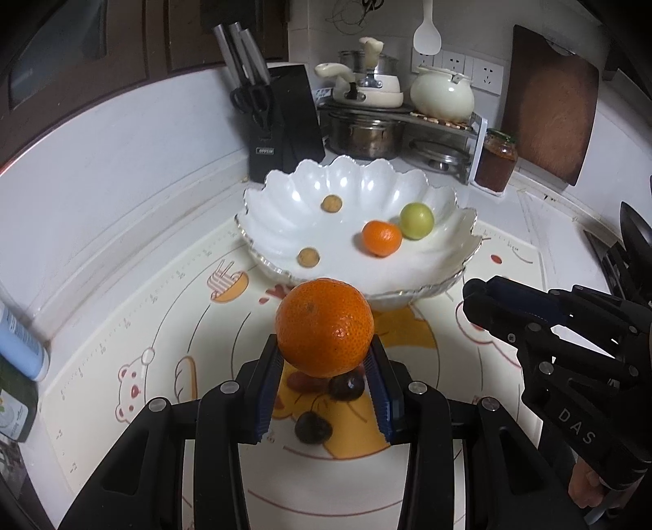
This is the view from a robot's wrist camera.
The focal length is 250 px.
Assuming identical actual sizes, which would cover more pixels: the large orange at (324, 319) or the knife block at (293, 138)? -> the large orange
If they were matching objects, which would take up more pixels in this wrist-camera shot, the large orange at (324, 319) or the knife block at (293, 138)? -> the large orange
